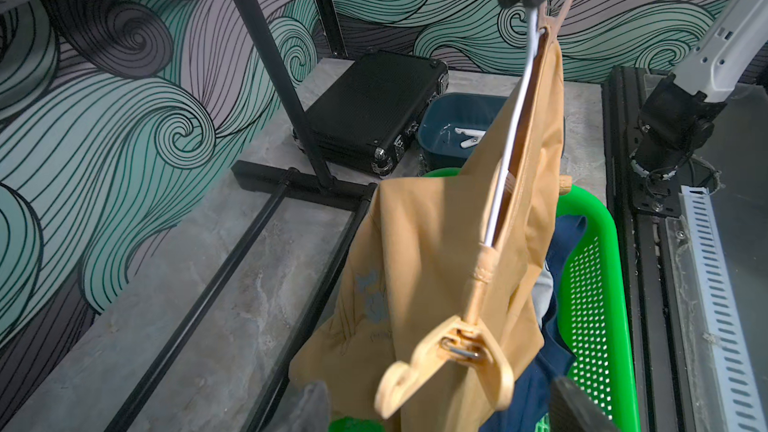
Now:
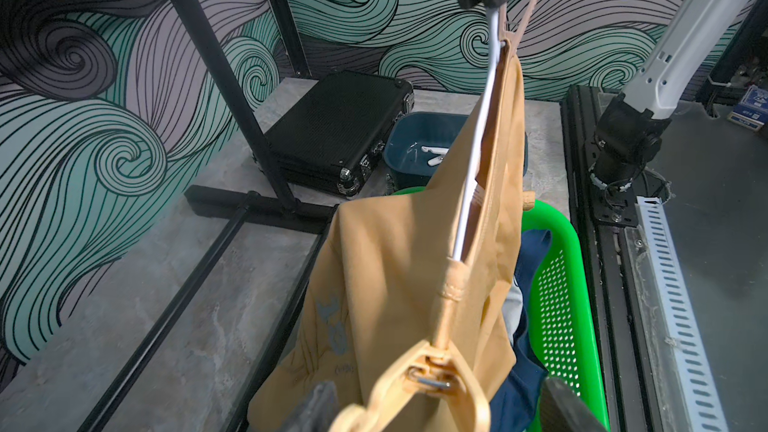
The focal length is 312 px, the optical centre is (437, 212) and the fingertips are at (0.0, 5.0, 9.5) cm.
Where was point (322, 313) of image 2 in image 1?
[360, 284]
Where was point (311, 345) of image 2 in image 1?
[348, 313]
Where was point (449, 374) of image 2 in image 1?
[478, 346]
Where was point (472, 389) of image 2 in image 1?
[498, 359]
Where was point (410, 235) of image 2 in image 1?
[442, 218]
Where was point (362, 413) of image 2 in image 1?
[406, 369]
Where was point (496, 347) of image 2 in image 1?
[524, 330]
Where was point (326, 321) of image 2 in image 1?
[363, 291]
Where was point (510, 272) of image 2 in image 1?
[541, 257]
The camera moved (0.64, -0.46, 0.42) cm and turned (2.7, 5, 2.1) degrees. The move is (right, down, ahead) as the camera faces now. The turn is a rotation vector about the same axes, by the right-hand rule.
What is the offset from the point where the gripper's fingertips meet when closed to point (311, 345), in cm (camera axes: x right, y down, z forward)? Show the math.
In image 1: (348, 313)
Lens distortion: small
Without the rotation = (348, 313) rotated by (-2.7, -5, -2.1) degrees = (320, 337)
Parallax in x = 320 - 311 = 9 px, too small to triangulate
Depth by eye ~ 27.7 cm
Right of the camera ~ -11.2 cm
Down from the camera ~ 11.1 cm
From the fingertips = (right, down, depth) - fingertips = (-11.2, 11.1, 27.7) - (0.0, 5.0, 9.5) = (-11.2, 6.1, 18.2) cm
Would closing now pinch that exact spot? no
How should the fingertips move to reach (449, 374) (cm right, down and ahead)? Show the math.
In image 1: (478, 346)
Lens distortion: small, but non-square pixels can throw off triangulation
Depth by eye ~ 10.4 cm
Right of the camera ~ 0.4 cm
Down from the camera ~ 5.0 cm
From the fingertips = (right, down, depth) - fingertips = (0.4, 5.0, 10.4) - (0.0, 5.0, 9.5) = (0.4, 0.0, 0.9) cm
Would closing now pinch that exact spot? maybe
